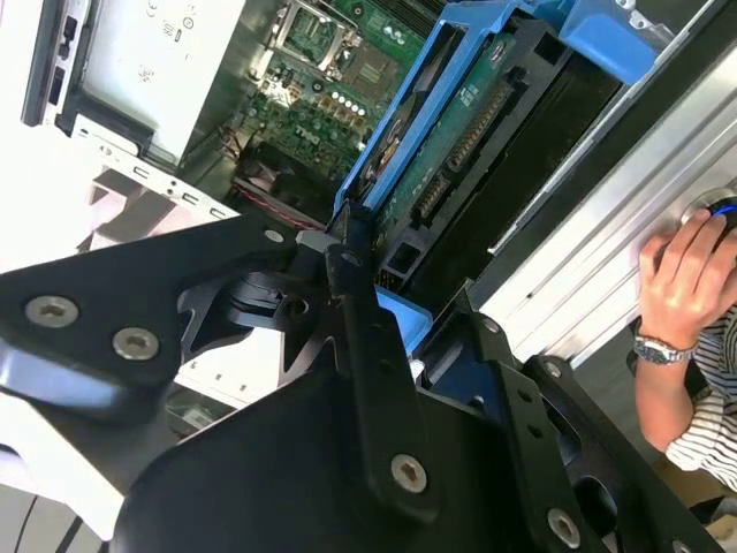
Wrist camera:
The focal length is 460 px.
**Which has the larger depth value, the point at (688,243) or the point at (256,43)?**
the point at (688,243)

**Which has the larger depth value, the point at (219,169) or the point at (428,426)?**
the point at (219,169)

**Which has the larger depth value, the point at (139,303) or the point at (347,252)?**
the point at (347,252)

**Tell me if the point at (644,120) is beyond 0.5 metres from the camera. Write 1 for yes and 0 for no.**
0

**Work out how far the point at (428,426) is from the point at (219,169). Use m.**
0.339 metres

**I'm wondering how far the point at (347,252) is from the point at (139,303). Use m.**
0.056 metres

